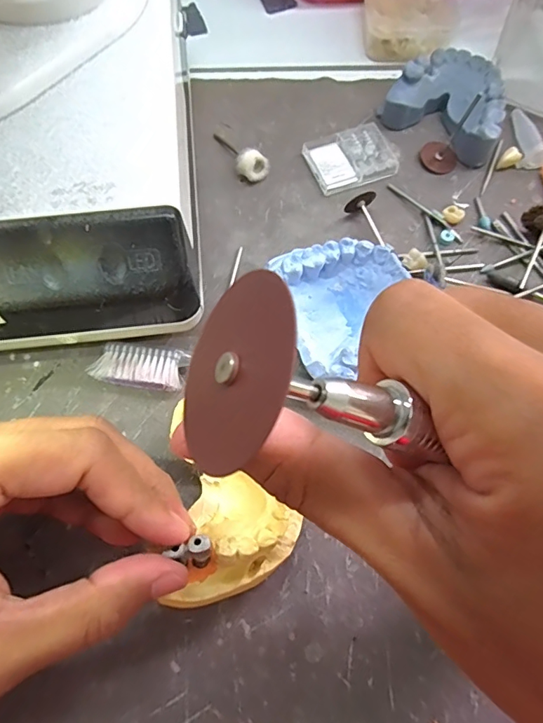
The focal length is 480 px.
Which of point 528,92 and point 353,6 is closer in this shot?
point 528,92

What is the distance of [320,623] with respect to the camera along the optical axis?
0.18 metres

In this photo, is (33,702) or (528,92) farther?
(528,92)

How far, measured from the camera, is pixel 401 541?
0.325 ft

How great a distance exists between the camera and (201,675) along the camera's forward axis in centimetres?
17.7

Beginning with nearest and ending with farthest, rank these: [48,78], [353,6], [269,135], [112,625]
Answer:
[112,625] → [48,78] → [269,135] → [353,6]

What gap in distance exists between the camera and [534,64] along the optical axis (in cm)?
29.4

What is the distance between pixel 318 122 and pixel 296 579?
246 mm

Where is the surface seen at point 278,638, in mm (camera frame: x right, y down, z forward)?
(3, 105, 181)

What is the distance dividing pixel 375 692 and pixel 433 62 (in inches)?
12.32

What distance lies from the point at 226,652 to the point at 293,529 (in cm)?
5.4

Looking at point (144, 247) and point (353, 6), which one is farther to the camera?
point (353, 6)

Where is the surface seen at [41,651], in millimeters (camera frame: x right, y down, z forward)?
(-64, 81, 132)

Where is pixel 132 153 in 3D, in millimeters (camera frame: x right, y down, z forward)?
(-54, -81, 186)

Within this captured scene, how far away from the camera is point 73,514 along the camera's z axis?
7.34 inches

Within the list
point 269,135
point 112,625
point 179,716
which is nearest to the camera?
point 112,625

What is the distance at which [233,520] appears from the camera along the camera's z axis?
0.601 feet

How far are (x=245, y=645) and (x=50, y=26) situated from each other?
0.26 meters

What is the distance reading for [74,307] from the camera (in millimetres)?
183

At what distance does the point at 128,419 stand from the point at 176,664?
0.324 ft

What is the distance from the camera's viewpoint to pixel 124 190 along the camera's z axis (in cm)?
17.8

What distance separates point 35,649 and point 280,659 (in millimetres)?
89

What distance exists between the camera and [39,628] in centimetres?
13.4
